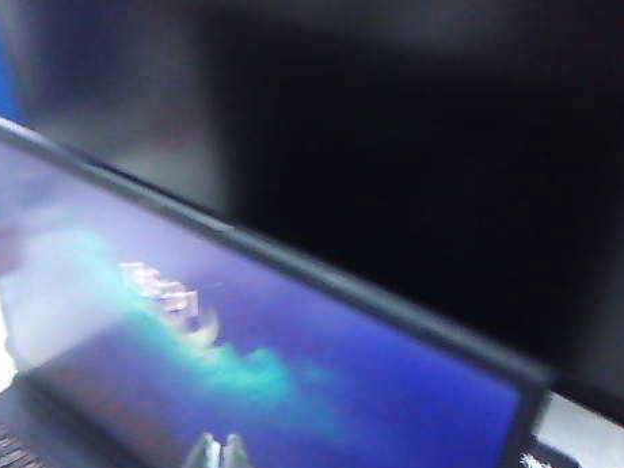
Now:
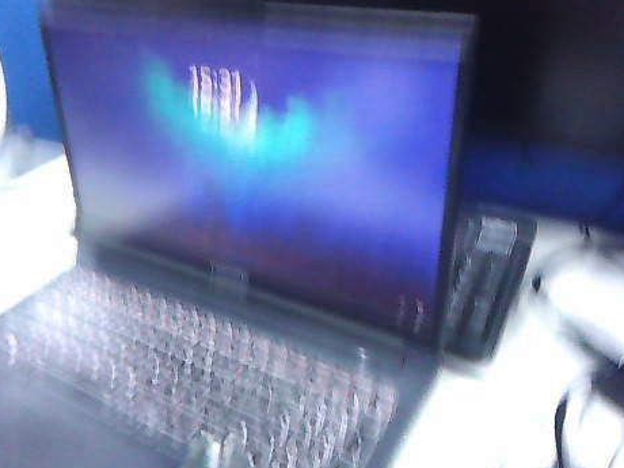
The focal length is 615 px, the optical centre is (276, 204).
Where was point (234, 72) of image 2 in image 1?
[191, 291]
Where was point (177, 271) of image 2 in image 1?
[116, 462]
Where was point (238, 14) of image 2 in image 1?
[199, 224]
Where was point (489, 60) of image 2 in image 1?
[554, 295]
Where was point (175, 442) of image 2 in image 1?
out of view
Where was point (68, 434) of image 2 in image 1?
out of view
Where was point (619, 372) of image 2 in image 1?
out of view
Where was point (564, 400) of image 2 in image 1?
out of view
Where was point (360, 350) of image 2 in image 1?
out of view
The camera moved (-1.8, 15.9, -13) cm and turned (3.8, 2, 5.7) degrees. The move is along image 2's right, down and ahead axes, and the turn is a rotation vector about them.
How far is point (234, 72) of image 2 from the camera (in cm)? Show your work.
Same point in image 1: (191, 291)
Lens distortion: small
With the camera's turn undone = (191, 291) rotated by (-3.8, -2, -5.7) degrees = (179, 343)
Parallax in y = 343 - 72 = 271 px
Pixels from centre = 343 - 204 = 139 px
Depth = (focal length × move down - pixels from centre × move ahead) / parallax = (615 × 15.9 - 139 × (-13)) / 271 = (9778.5 - (-1807)) / 271 = 11585.5 / 271 = 42.8 cm
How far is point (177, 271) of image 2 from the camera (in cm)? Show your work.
Same point in image 1: (116, 462)
Lens distortion: small
With the camera's turn undone = (116, 462) rotated by (-3.8, -2, -5.7) degrees = (117, 531)
Parallax in y = 531 - 271 = 260 px
Pixels from centre = 531 - 204 = 327 px
Depth = (focal length × move down - pixels from centre × move ahead) / parallax = (615 × 15.9 - 327 × (-13)) / 260 = (9778.5 - (-4251)) / 260 = 14029.5 / 260 = 54.0 cm
